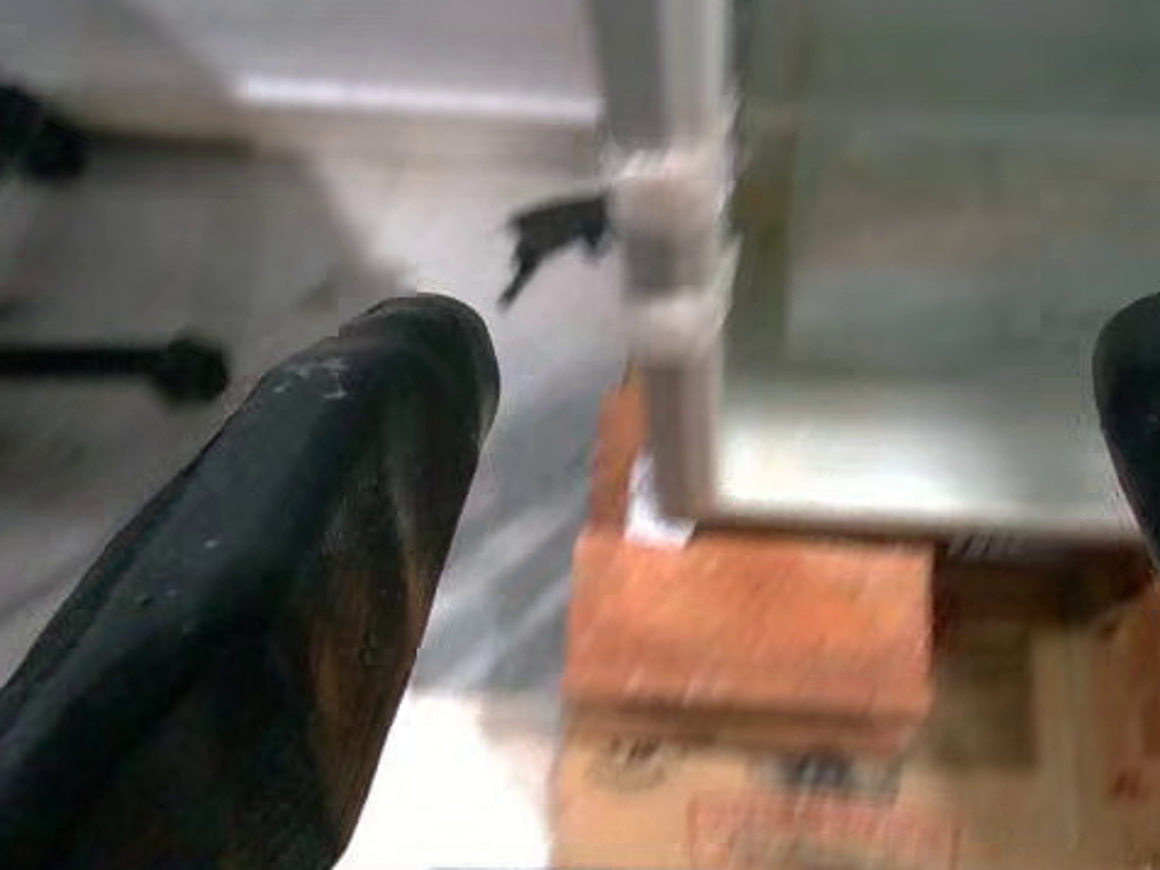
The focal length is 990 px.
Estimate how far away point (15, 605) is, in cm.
76.9
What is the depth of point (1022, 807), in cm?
67.1
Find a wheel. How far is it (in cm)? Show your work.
Position in the image: (188, 371)
Edges: (190, 337), (190, 403)
Span in the image = 403 − 337 = 66 px
Physical span ≈ 5.5 cm
Distance from the camera = focal length × physical span ÷ span in the image = 990 × 5.5 ÷ 66 = 82.5 cm
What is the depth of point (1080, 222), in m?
0.449
